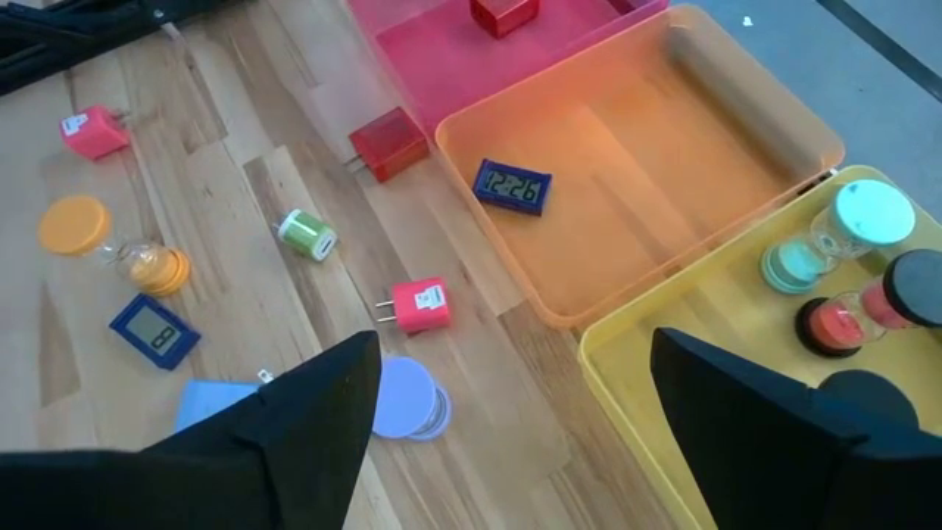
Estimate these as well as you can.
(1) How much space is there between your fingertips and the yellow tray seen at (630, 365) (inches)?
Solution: 10.9
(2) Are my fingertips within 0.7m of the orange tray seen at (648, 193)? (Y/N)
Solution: Y
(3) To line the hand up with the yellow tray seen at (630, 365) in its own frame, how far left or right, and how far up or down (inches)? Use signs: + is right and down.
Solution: (4.1, 5.6)
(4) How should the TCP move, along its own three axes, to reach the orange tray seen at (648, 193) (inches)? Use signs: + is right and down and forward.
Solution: (5.3, 1.2, 12.2)
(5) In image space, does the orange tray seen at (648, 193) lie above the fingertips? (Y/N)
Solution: Y
